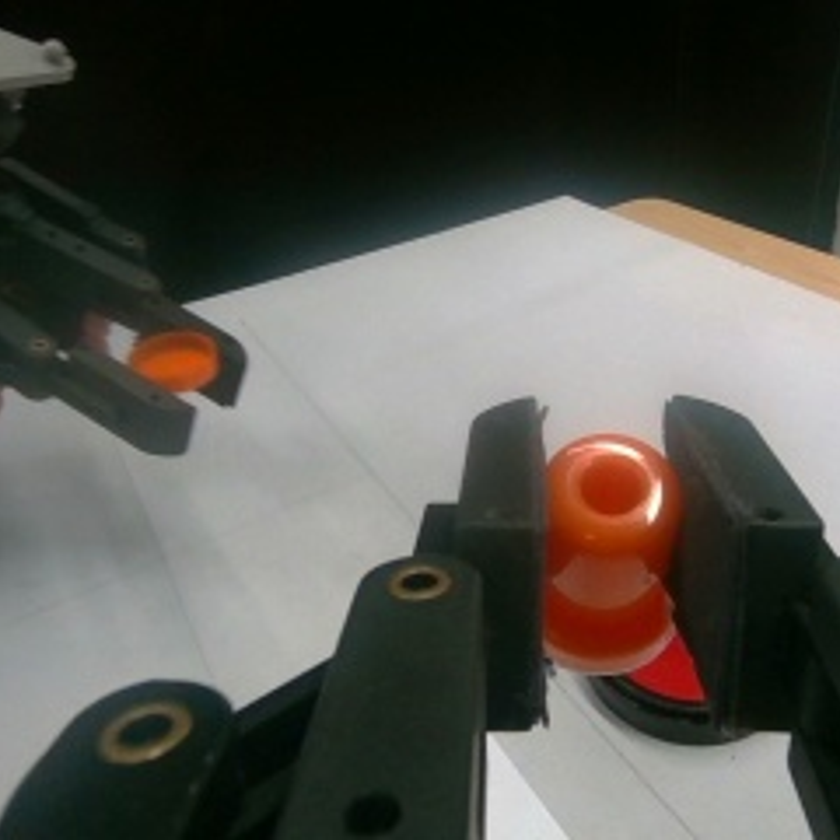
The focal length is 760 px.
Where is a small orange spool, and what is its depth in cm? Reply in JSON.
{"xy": [614, 481], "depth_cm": 9.5}
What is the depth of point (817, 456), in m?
0.337
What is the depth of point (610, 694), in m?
0.232
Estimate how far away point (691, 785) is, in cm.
21.6
